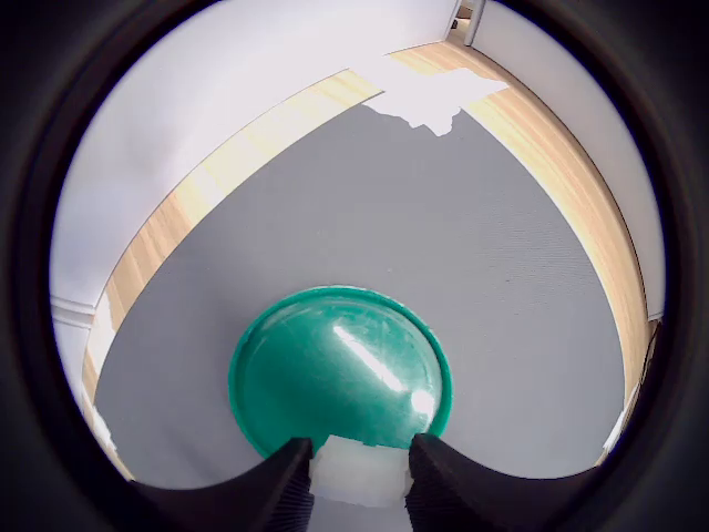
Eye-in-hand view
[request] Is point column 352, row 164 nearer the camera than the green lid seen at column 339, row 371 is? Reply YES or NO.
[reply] NO
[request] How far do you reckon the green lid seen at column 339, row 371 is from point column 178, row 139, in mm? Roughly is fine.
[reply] around 125 mm
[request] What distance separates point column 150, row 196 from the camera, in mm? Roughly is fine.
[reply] around 115 mm
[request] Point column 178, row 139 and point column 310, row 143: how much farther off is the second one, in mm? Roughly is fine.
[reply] around 33 mm
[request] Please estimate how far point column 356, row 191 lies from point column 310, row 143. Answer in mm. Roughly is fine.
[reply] around 35 mm
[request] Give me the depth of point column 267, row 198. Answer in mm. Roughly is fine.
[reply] around 129 mm
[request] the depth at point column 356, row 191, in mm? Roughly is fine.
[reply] around 131 mm
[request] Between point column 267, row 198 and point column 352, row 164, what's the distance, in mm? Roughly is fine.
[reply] around 41 mm
